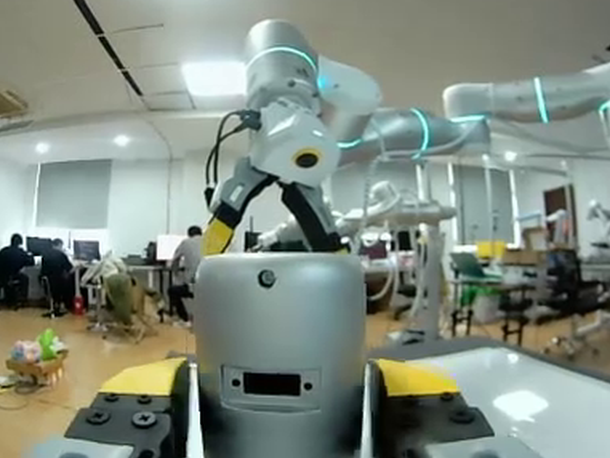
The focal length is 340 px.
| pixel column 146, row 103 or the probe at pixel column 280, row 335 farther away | pixel column 146, row 103 |
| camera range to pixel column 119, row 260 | 12.3 feet |
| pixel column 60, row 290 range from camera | 12.7 feet |
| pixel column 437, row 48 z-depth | 8.3 feet |
